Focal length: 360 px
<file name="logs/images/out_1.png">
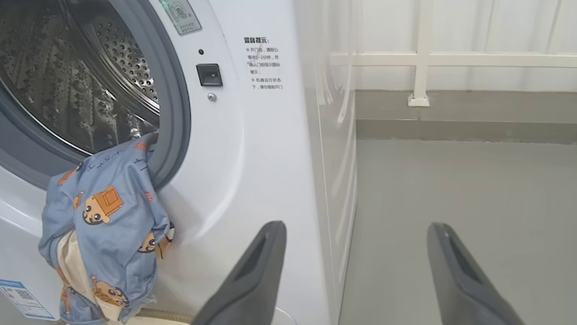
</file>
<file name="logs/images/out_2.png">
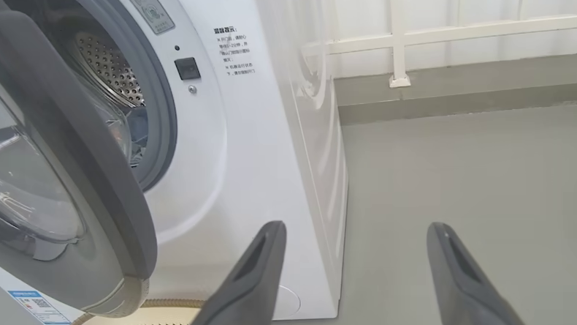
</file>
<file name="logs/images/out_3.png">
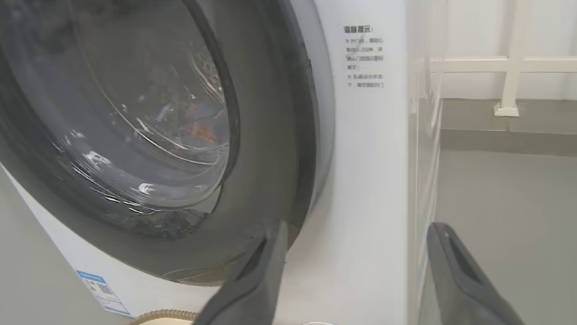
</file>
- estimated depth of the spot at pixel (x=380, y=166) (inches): 12.5
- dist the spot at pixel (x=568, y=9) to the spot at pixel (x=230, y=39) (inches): 44.9
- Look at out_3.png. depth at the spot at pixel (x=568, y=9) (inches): 37.7
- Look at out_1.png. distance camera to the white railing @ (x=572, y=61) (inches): 41.2
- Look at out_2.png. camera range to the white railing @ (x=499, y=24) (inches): 44.6
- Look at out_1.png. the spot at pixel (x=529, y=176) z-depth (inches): 36.4
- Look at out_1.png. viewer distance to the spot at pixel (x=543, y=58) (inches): 42.2
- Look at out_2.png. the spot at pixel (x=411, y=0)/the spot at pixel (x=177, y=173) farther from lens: spot at pixel (x=411, y=0)
